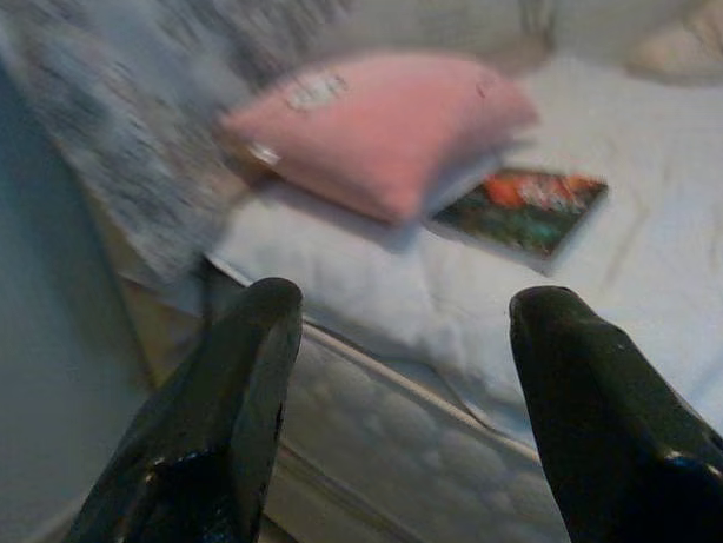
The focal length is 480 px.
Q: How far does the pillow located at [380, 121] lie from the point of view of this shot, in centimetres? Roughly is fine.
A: 52
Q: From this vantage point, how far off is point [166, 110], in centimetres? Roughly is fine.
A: 55
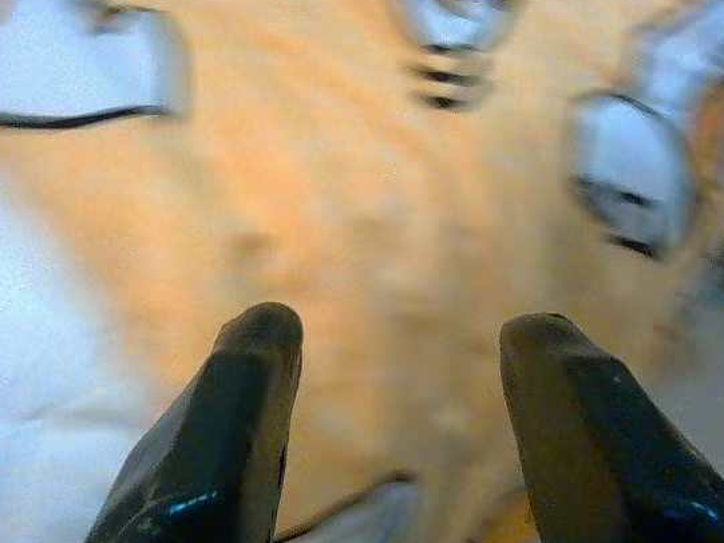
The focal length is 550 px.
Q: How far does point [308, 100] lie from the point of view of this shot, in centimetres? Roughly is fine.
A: 27
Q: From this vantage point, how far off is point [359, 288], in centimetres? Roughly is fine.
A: 23
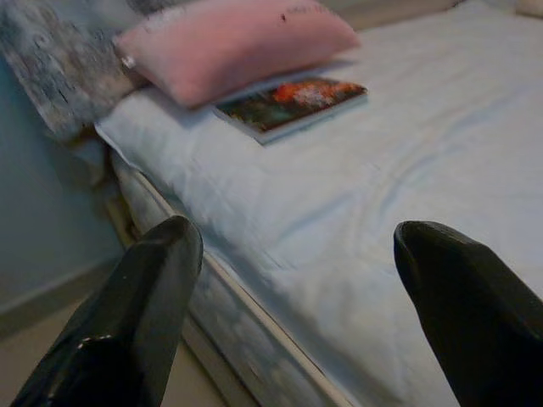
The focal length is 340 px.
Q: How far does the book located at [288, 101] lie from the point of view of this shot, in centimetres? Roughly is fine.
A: 51
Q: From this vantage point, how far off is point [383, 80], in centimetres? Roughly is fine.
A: 57
